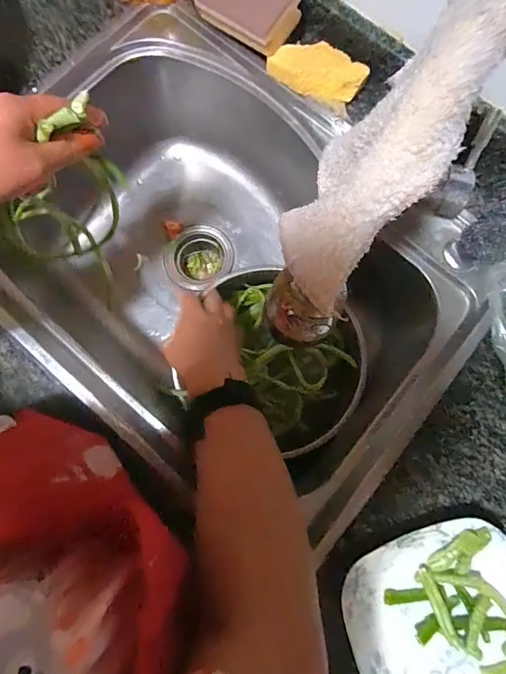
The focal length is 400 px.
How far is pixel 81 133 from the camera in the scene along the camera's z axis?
299 millimetres

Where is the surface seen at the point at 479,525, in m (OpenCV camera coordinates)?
(0.199, 0.161, 0.369)

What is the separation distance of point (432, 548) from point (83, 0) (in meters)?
0.721

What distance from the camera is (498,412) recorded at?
413 millimetres

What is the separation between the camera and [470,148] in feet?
1.208

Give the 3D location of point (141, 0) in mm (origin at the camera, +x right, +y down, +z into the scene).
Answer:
(-137, -412, 449)

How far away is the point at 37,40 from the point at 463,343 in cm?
59.4

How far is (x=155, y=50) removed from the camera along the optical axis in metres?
0.465

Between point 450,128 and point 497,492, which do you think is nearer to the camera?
point 450,128

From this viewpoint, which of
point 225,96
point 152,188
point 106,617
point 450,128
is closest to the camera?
point 450,128

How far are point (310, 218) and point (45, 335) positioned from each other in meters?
0.333

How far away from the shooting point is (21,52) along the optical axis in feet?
1.484

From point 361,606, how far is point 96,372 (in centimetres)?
32.8

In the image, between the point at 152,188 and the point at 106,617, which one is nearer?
the point at 106,617

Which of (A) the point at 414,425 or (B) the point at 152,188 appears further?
(B) the point at 152,188

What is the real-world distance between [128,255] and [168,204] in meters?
0.103

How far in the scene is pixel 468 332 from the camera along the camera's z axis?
42.0 centimetres

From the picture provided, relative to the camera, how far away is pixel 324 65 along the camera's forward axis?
426mm

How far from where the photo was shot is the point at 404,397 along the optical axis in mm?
423

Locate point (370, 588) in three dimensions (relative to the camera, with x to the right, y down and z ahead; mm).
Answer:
(104, 217, 380)

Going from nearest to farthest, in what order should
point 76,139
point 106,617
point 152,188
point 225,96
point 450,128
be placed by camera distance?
point 450,128 → point 106,617 → point 76,139 → point 225,96 → point 152,188

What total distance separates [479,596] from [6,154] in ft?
1.693

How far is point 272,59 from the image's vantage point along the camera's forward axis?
42.6 centimetres
